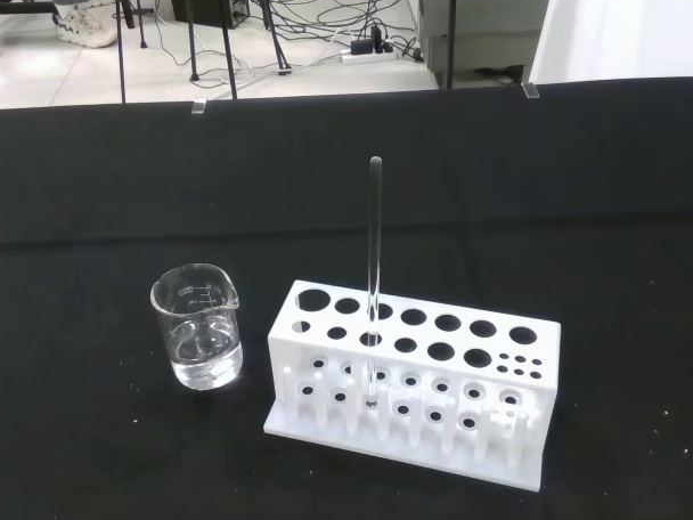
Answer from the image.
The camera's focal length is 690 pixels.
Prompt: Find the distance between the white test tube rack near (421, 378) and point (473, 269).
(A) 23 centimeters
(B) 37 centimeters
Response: A

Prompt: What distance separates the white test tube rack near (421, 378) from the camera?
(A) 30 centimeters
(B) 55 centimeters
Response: B

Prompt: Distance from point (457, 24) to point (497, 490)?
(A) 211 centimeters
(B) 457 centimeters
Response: A

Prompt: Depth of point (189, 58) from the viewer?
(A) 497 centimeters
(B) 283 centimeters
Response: B

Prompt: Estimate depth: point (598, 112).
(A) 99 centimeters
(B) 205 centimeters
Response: A

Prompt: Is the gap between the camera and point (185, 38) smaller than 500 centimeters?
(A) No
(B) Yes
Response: B

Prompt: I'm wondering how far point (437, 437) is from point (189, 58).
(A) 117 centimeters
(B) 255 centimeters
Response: B

